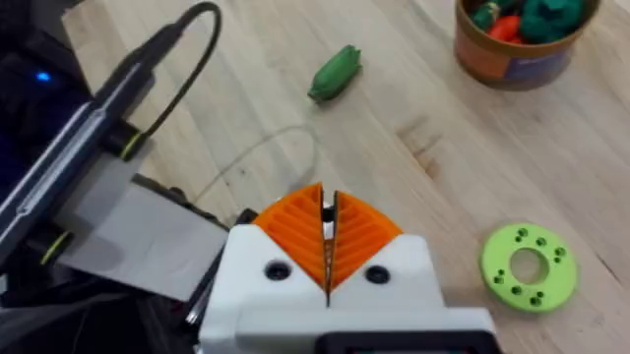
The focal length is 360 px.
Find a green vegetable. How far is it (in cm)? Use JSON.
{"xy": [335, 73], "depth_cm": 47.7}
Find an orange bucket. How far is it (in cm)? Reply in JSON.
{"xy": [514, 48], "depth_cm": 36.9}
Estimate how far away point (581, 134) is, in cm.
42.2
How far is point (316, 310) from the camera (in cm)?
11.2
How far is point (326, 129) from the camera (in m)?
0.491
